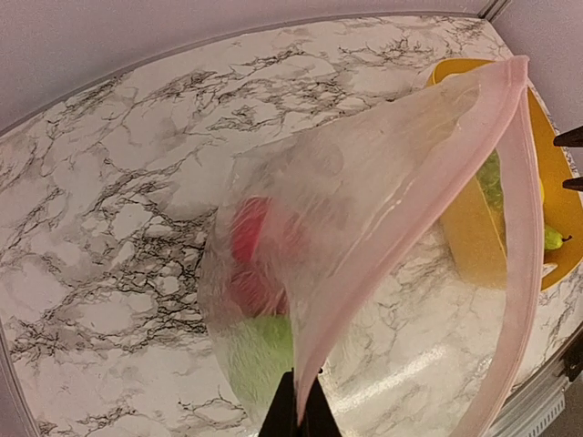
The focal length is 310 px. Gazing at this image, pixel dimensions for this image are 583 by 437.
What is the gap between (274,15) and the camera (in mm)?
439

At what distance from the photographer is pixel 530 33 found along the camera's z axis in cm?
48.2

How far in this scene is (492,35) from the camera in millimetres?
532

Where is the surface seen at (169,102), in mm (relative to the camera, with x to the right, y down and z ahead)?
(-181, -175, 390)

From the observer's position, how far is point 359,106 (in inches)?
16.70

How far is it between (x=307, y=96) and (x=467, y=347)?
42.8cm

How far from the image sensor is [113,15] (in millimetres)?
311

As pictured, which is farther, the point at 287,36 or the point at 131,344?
the point at 287,36

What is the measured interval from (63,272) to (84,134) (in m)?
0.201

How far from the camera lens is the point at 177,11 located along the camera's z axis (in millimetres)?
358

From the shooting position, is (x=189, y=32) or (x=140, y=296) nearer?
(x=140, y=296)

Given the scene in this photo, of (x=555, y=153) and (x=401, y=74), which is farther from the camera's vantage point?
(x=401, y=74)

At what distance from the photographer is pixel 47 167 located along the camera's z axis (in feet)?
1.138

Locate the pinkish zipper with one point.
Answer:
[383, 264]

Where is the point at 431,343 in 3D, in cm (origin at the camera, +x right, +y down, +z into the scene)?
(17.8, 15.8, 36.2)

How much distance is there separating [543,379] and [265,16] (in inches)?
31.08

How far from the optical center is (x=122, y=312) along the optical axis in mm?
325

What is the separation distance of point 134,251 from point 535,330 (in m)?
0.617
